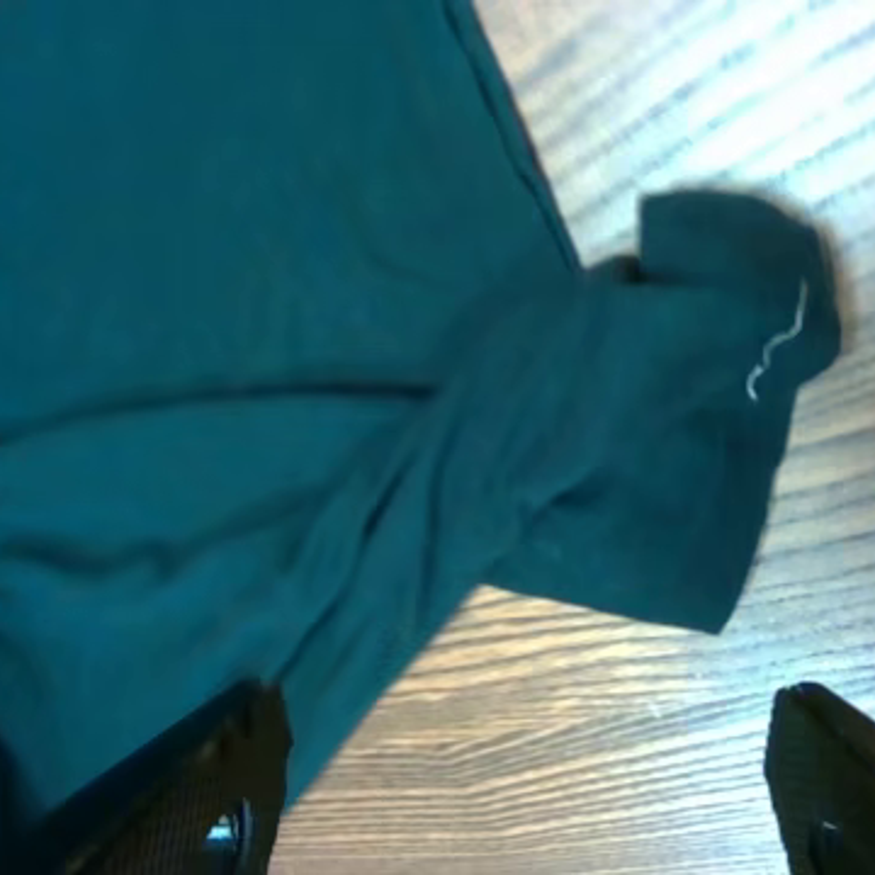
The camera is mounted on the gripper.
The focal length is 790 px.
tool tip to the cloth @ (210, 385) along axis (cm) = 19.7
the cloth horizontal offset from tool tip (cm) = left: 11.7
